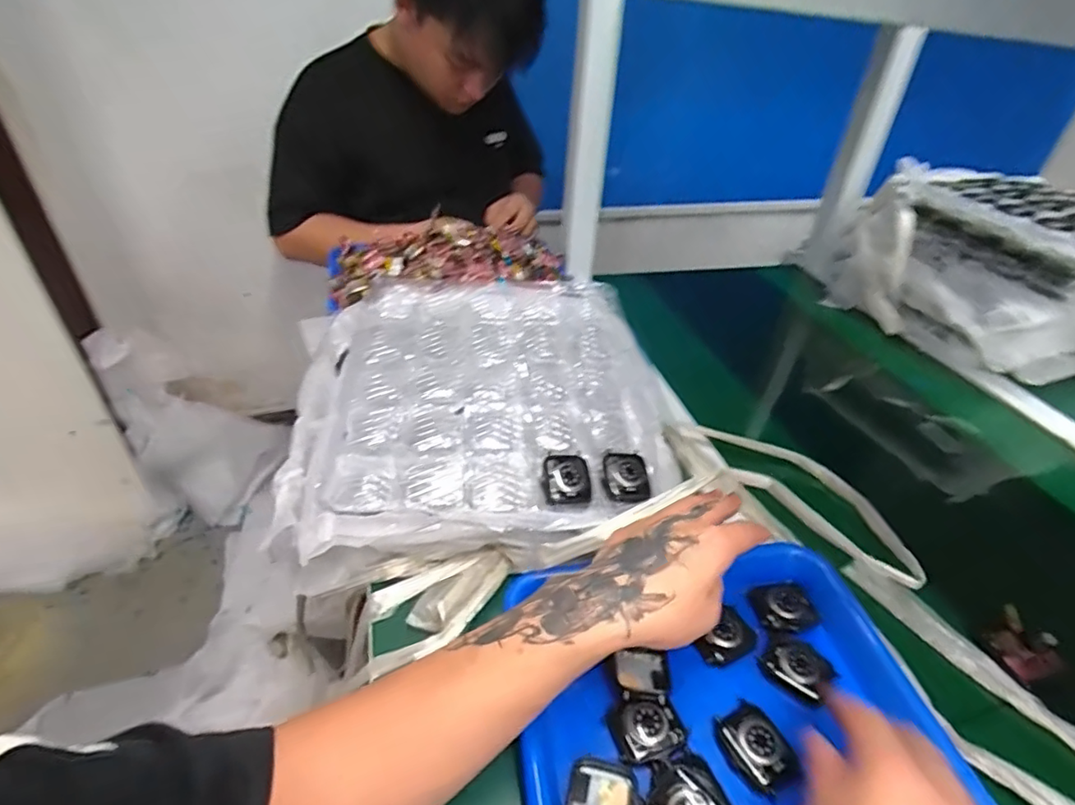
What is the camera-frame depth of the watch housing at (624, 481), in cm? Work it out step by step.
Opposite edges: (626, 453), (626, 503)
Actual size parallel to the image plane ≈ 3.9 cm
Size in pixels = 503 - 453 = 50 px
Focal length ≈ 560 px
Depth = focal length * actual size / size in pixels = 560 * 3.9 / 50 = 43.7 cm
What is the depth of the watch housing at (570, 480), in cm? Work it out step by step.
Opposite edges: (566, 455), (566, 505)
Actual size parallel to the image plane ≈ 3.9 cm
Size in pixels = 505 - 455 = 50 px
Depth = focal length * actual size / size in pixels = 560 * 3.9 / 50 = 43.7 cm
